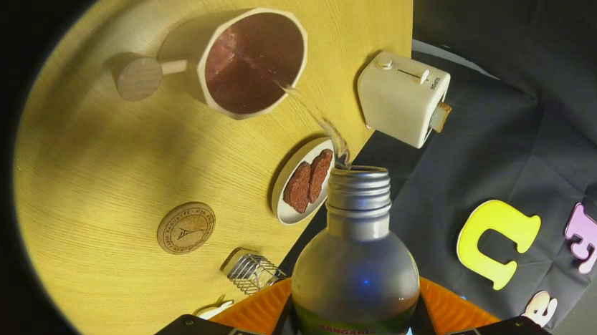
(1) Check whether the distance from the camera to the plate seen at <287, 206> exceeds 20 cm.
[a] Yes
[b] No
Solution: [a]
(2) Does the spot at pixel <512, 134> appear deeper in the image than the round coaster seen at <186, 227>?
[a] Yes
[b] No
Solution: [a]
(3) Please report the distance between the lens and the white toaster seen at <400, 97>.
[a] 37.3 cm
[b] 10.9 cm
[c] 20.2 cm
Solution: [a]
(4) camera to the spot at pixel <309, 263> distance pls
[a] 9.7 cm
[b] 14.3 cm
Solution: [a]
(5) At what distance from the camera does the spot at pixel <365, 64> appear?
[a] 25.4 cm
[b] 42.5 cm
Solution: [b]
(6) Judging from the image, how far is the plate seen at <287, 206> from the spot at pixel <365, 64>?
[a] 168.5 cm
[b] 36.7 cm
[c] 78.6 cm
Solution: [b]
